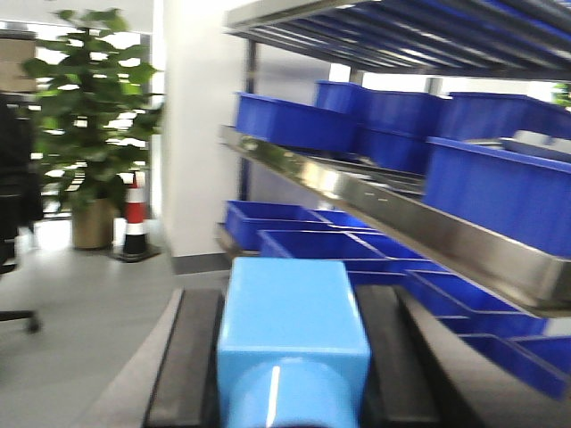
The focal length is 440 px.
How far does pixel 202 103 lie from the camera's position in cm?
248.3

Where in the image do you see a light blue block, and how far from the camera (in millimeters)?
[290, 330], 90 millimeters

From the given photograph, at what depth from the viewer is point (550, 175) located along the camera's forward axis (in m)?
0.777

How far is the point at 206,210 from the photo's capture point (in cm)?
267.5

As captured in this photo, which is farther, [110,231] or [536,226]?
[110,231]

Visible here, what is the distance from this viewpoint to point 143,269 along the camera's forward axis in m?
2.870

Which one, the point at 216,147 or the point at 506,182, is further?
the point at 216,147

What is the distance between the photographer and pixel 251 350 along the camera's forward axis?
8.5cm

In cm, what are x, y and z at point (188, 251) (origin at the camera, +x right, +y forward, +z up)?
(-60.2, 273.2, -30.9)

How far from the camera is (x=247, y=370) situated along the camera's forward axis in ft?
0.280

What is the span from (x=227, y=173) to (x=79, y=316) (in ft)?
3.597

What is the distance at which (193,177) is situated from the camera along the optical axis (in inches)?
101.33

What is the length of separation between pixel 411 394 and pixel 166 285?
274.7cm

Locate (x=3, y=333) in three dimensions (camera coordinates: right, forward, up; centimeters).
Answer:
(-136.7, 214.4, -64.1)

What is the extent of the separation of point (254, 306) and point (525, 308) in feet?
2.666

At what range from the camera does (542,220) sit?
2.560ft

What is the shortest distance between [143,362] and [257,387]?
0.074 feet

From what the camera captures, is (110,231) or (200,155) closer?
(200,155)
